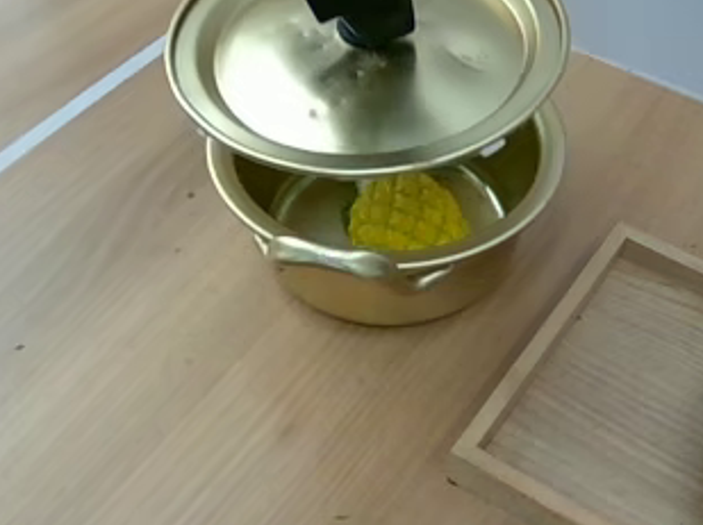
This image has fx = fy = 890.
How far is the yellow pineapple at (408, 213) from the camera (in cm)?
41.5
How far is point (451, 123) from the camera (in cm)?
35.6
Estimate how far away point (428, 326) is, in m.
0.433
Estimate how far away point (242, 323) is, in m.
0.429
